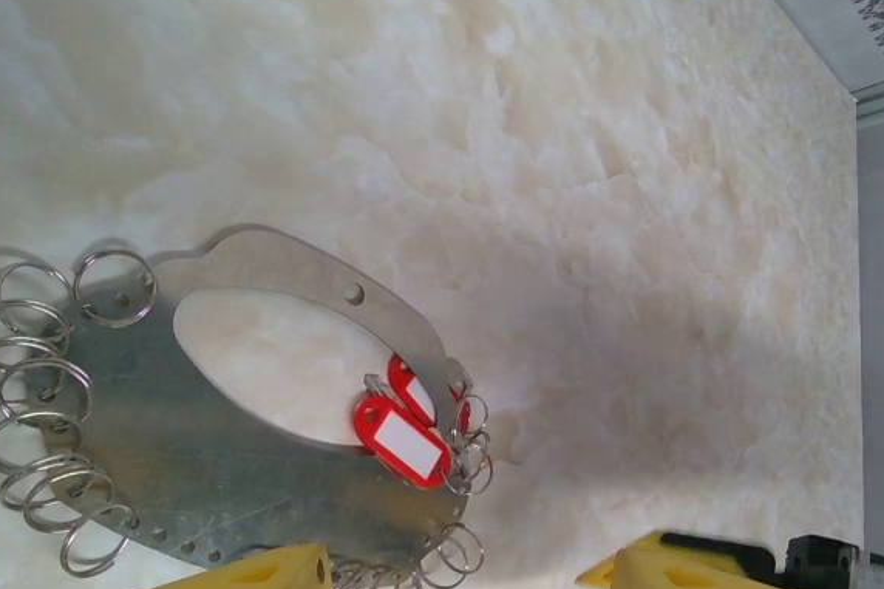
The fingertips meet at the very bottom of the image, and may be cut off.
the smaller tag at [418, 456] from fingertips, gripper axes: 2 cm to the left, 8 cm down and 14 cm forward
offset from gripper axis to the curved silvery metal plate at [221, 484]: 9 cm to the left and 6 cm down
